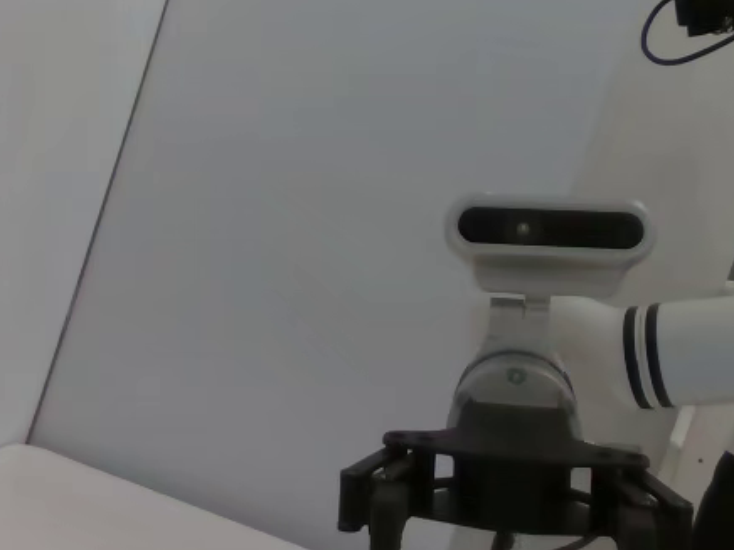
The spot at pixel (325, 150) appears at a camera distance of ninety-five centimetres.
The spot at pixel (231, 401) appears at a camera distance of ninety-five centimetres.
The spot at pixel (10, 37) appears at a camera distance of seventy-two centimetres.
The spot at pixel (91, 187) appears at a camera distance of ninety-three centimetres.
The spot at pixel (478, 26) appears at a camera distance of ninety-three centimetres.
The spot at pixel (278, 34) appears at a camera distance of ninety-five centimetres.
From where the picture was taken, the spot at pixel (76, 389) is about ninety-seven centimetres away.
